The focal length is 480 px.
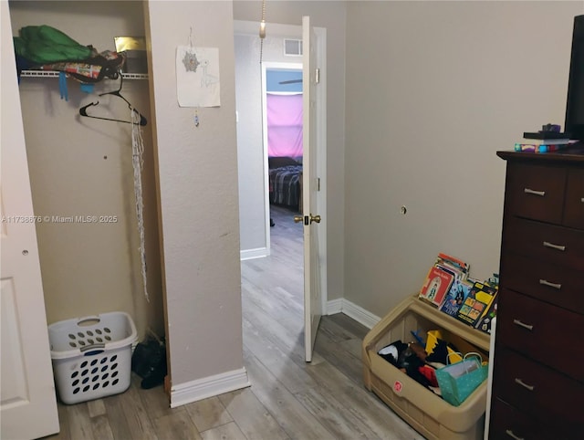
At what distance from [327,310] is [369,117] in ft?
4.64

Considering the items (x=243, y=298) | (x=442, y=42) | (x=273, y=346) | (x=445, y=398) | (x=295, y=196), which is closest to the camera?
(x=445, y=398)

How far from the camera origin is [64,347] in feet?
8.77

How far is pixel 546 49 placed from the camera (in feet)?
6.68

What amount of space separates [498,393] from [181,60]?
76.2 inches

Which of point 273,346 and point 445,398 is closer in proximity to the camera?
point 445,398

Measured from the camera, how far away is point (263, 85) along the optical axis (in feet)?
15.6

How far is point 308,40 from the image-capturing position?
98.6 inches

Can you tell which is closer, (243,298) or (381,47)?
(381,47)

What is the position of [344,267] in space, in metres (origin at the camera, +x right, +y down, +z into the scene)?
(0.38, 0.35, 3.54)

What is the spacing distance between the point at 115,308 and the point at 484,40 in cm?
244

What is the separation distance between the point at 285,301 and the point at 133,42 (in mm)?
2170

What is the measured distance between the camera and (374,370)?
2451mm

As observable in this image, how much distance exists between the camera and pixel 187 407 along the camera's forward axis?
8.00 ft

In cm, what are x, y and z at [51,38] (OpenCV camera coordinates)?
(-115, -86, 230)

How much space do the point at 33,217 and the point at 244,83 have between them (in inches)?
117

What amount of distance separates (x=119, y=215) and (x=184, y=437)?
124 cm

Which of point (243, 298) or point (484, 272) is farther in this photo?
point (243, 298)

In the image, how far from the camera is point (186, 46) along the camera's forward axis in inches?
86.4

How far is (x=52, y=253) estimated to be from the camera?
262cm

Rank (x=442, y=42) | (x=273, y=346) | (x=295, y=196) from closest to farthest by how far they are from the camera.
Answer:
(x=442, y=42) → (x=273, y=346) → (x=295, y=196)

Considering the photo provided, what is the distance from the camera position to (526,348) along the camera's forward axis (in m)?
1.73

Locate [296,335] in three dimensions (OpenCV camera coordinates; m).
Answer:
(0.03, 0.77, 3.22)
